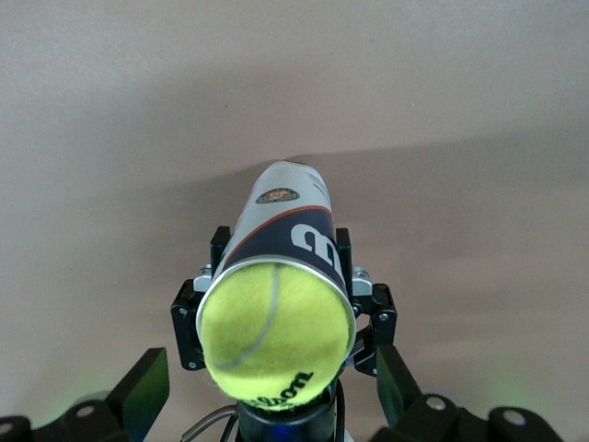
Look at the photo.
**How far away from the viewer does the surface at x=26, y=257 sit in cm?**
44.4

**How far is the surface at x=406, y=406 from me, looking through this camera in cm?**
11.2

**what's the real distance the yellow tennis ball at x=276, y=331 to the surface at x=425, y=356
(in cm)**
36.6

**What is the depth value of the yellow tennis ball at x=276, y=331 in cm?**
16.2

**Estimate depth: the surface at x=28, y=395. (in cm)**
59.4

